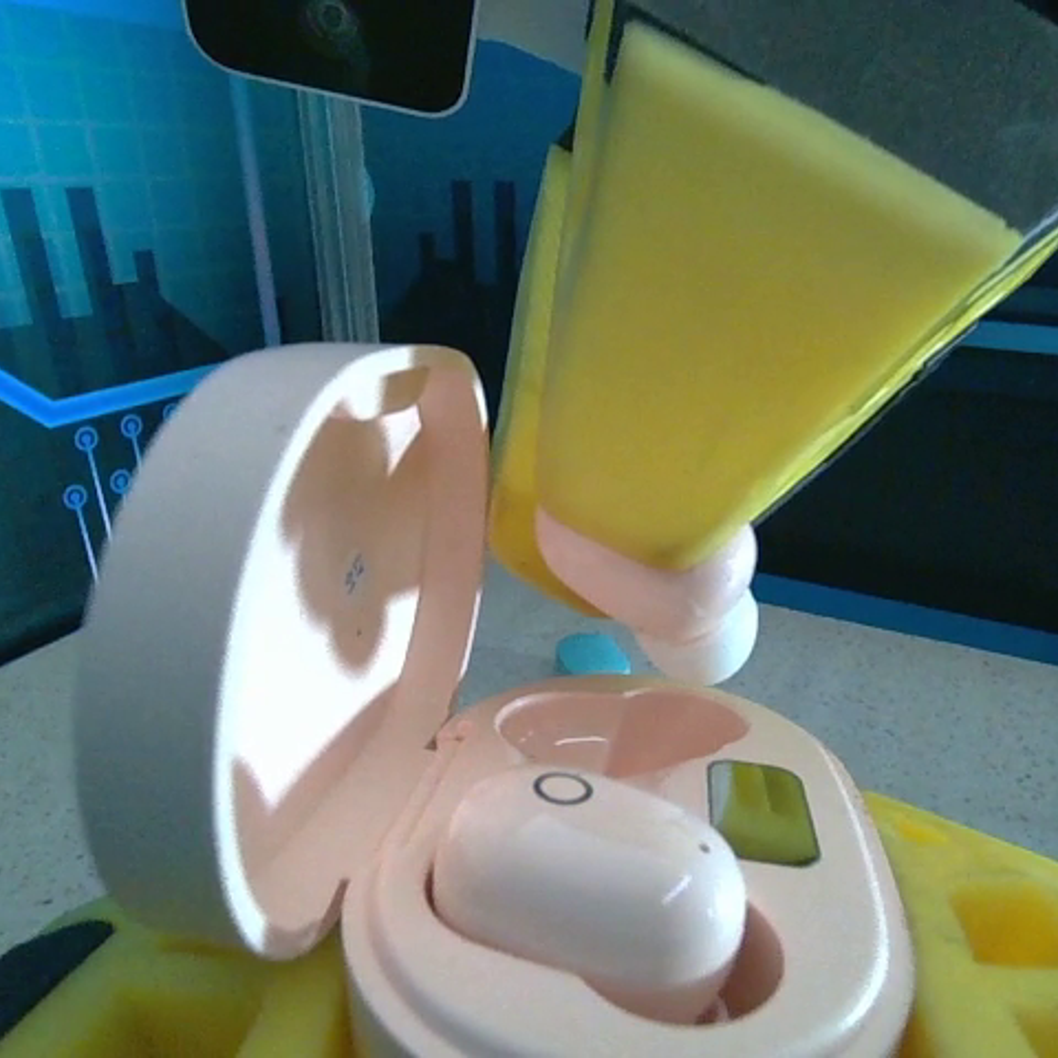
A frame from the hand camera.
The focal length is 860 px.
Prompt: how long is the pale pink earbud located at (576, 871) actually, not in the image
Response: approx. 2.0 centimeters

